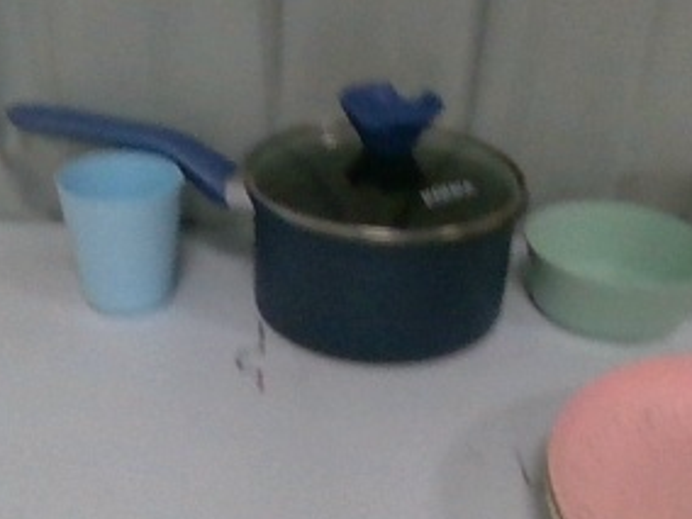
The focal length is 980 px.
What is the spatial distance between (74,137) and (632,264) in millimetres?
388

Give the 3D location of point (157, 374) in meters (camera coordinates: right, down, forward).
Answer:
(-0.111, 0.067, 0.562)

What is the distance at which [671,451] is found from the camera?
50.7cm

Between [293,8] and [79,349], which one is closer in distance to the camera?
[79,349]

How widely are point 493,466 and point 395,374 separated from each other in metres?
0.097

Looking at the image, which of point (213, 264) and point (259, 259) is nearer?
point (259, 259)

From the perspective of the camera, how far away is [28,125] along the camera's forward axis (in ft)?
2.138

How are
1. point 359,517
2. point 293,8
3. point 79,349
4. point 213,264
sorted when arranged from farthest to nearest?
point 213,264
point 293,8
point 79,349
point 359,517

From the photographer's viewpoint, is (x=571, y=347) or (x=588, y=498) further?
(x=571, y=347)

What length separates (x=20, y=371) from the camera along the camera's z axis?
55.4 cm

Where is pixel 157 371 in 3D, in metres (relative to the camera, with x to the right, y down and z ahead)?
(-0.111, 0.066, 0.562)

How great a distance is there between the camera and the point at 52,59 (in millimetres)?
643

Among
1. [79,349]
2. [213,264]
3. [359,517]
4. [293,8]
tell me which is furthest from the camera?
[213,264]

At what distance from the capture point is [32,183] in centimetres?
70.1

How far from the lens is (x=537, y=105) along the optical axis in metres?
0.667

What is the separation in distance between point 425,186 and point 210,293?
0.550 ft

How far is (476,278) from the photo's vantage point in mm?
570

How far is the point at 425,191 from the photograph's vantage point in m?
0.569

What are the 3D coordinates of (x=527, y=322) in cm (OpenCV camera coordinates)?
(11.6, 4.2, 63.9)

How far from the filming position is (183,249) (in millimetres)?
707

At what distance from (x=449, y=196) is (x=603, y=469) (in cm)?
17.6

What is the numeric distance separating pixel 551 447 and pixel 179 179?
28.6 centimetres

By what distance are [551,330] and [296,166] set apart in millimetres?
193
